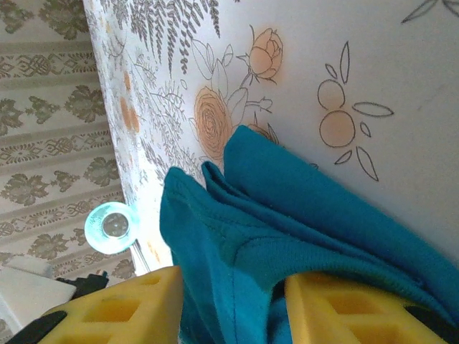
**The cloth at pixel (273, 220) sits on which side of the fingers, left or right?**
The answer is right.

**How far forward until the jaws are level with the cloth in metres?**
About 0.011 meters.

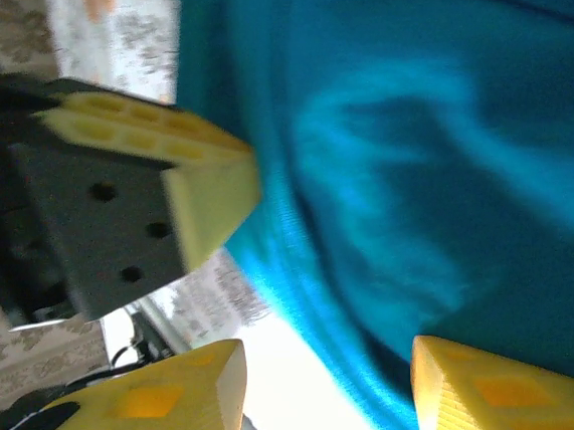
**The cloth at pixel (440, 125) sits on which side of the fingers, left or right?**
The answer is right.

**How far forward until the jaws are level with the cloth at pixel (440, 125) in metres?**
About 0.019 meters.

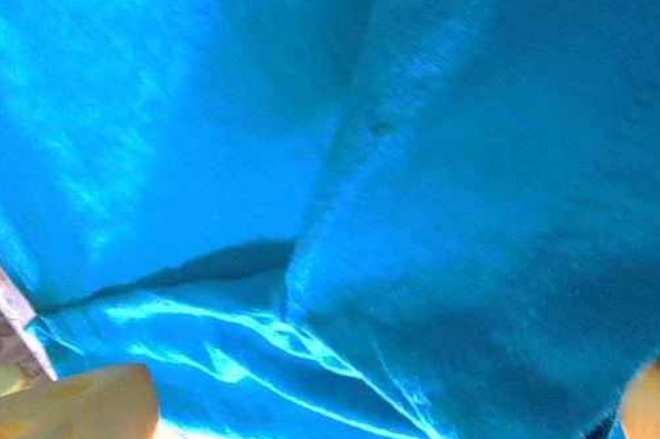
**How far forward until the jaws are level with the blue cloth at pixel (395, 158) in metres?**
About 0.020 meters.

